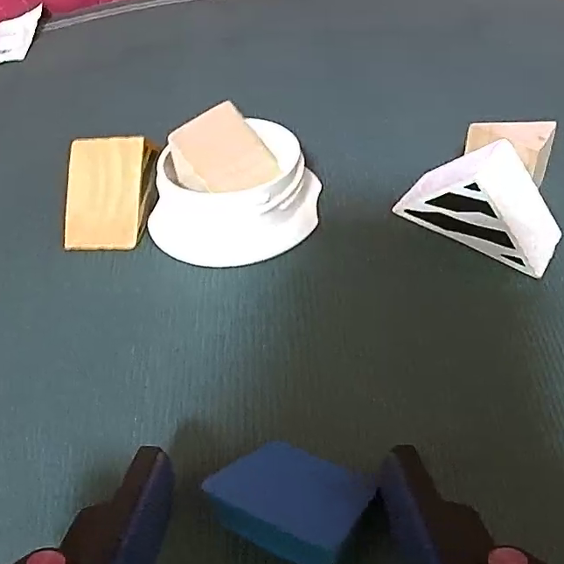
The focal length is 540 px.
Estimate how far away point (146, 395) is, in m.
0.148
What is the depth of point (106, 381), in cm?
15.1
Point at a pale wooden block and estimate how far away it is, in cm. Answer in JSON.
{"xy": [532, 139], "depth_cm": 16.9}
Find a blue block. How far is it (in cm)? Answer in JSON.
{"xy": [299, 506], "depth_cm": 10.5}
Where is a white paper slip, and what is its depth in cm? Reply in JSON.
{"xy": [7, 40], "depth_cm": 36.3}
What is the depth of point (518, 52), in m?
0.292
